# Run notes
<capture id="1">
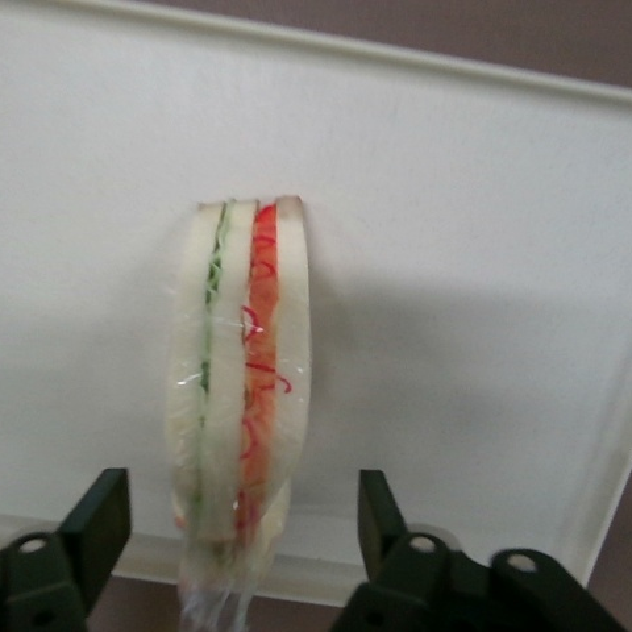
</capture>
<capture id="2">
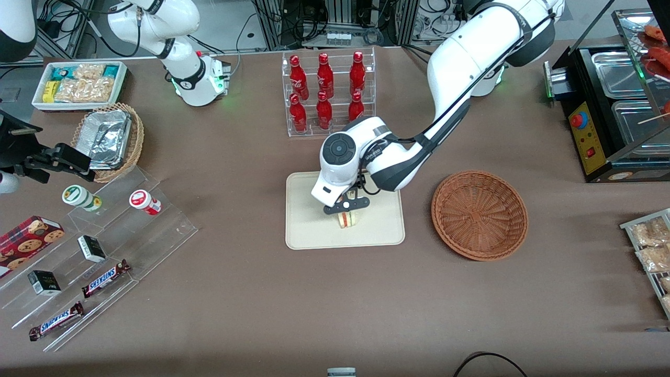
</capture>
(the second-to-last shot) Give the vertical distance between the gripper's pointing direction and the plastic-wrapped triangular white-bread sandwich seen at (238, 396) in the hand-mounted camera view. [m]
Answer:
0.026 m up.
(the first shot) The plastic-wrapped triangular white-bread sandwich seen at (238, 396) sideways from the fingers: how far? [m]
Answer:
0.003 m left.
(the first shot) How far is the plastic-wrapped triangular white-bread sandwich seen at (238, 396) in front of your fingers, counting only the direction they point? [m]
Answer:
About 0.011 m.
